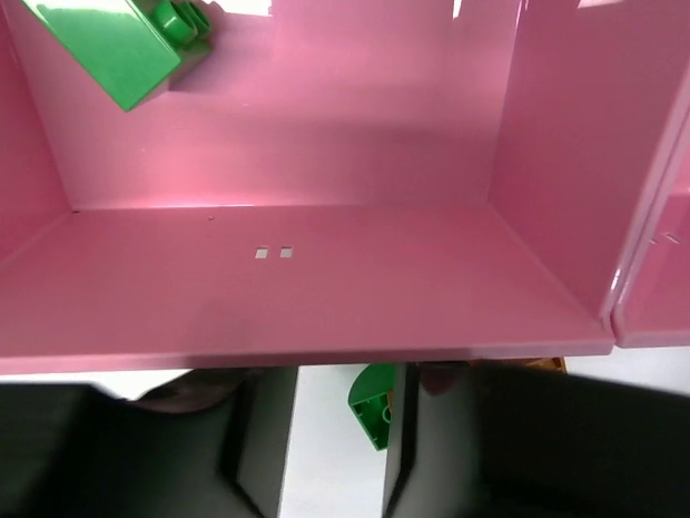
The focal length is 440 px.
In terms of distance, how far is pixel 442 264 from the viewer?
0.117 meters

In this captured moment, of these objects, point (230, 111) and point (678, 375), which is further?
point (678, 375)

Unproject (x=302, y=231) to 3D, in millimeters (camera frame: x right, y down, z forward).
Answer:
(-13, -8, 133)

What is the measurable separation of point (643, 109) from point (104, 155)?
0.471ft

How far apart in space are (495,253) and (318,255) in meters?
0.049

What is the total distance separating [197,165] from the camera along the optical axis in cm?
14.1

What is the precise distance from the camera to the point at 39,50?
12.3cm

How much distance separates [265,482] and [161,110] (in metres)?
0.109

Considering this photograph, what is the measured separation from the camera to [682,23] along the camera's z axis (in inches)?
2.82

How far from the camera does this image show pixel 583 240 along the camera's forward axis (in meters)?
0.098

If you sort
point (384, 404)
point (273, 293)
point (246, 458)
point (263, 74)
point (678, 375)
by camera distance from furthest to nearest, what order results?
1. point (678, 375)
2. point (384, 404)
3. point (263, 74)
4. point (273, 293)
5. point (246, 458)

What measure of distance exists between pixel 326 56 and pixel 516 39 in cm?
5.6

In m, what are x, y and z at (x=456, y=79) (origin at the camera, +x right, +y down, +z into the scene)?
(0.034, -0.055, 0.133)

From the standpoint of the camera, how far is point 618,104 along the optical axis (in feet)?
0.285

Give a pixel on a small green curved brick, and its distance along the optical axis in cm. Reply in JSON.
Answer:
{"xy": [373, 404], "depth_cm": 17.3}

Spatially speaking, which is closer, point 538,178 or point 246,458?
point 246,458

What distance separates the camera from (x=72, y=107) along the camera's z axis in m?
0.131

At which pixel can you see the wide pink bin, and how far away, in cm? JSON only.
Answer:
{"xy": [325, 284], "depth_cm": 10.7}

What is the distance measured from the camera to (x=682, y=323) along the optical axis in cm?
9.2
